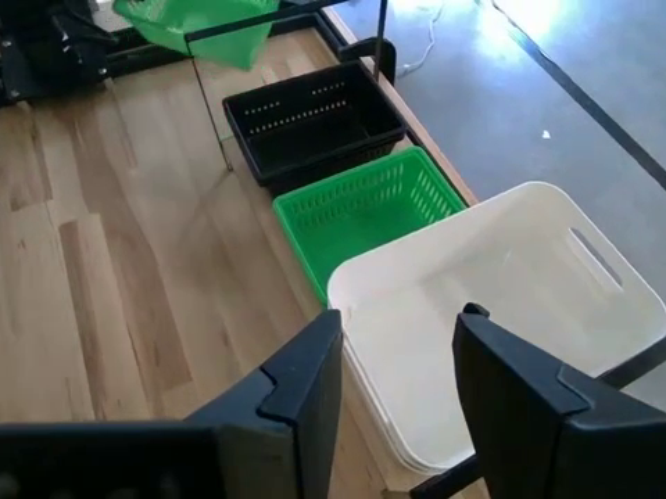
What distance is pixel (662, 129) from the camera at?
187.2 centimeters
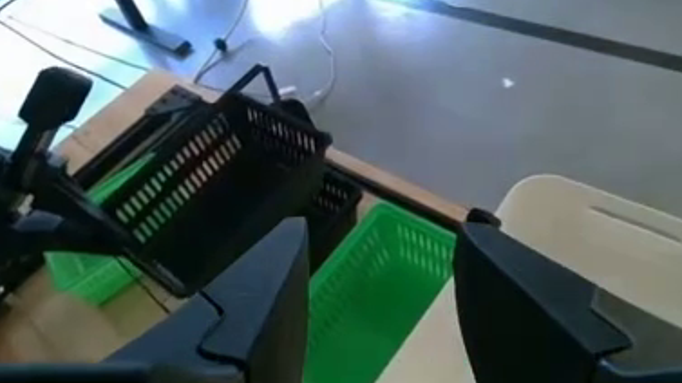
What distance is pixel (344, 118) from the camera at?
213.3 centimeters
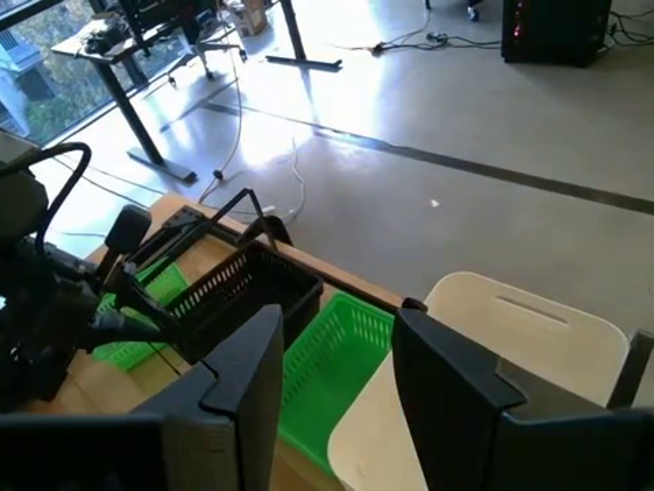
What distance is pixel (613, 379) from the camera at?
32.1 centimeters
